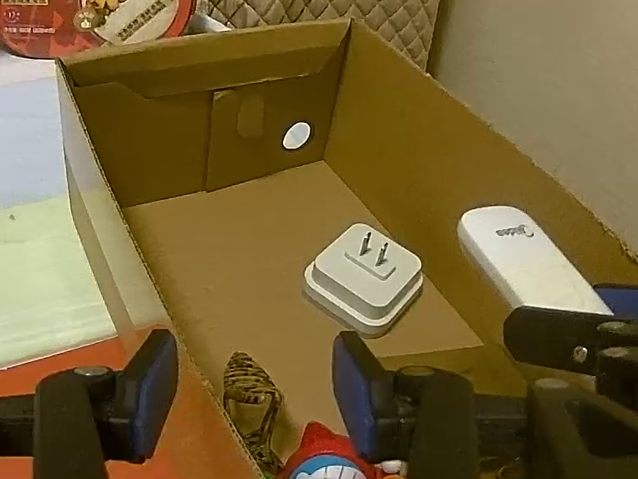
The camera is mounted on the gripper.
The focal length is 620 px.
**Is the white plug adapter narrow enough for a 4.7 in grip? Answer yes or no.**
yes

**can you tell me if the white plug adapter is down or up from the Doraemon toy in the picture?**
up

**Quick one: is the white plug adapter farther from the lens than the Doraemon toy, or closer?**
farther

